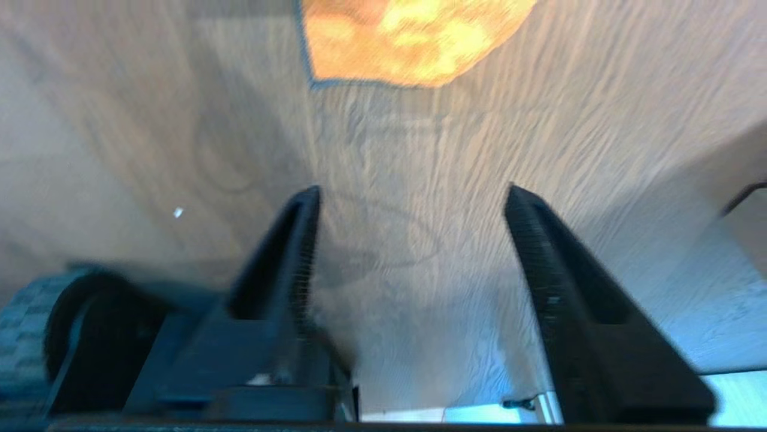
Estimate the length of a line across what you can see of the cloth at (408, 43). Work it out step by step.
Physical size ~ 13.2 cm
Edge pixels: (306, 43), (503, 43)
Size in the image = 503 - 306 = 197 px
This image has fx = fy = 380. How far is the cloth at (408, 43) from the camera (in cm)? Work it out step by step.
Depth = focal length * physical size / size in the image = 380 * 13.2 / 197 = 25.5 cm
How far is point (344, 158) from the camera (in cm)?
33.4
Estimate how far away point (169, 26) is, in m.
0.235
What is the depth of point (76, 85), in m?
0.259
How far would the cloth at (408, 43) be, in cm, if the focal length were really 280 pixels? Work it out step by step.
Depth = focal length * physical size / size in the image = 280 * 13.2 / 197 = 18.8 cm
